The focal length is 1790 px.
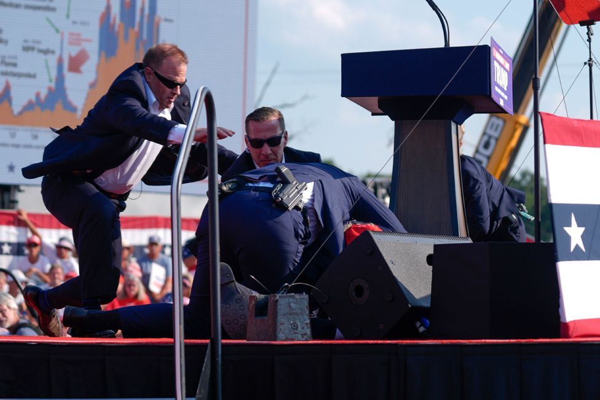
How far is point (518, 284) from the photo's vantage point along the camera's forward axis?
18.6 ft

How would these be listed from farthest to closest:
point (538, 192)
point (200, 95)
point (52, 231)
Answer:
point (52, 231) → point (538, 192) → point (200, 95)

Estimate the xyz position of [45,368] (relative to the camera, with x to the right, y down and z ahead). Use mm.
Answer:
(-780, 518, 5480)

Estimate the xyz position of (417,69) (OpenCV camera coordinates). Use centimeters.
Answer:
(51, -57, 781)

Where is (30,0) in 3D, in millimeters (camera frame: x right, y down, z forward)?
(-3890, -2875, 25828)

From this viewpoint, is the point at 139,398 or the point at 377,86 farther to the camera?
the point at 377,86

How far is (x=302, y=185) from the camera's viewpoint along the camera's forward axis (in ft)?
21.9

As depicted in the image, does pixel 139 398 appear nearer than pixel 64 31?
Yes

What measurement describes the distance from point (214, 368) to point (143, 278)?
50.2ft

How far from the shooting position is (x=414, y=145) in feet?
27.1

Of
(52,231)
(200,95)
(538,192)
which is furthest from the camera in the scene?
(52,231)

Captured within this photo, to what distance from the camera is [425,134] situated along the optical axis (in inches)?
323

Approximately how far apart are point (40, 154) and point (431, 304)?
1924 cm

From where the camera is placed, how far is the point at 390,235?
6312mm

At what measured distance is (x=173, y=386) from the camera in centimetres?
539

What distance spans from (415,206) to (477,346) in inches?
118

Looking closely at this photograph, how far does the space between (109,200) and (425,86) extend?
4.89ft

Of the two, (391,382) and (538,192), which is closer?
(391,382)

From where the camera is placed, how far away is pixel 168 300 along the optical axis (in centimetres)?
1912

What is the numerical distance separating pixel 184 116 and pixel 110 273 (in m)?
1.02

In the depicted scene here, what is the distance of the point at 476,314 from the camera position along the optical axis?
567cm

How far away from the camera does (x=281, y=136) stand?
8.27 m

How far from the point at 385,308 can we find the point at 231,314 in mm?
543
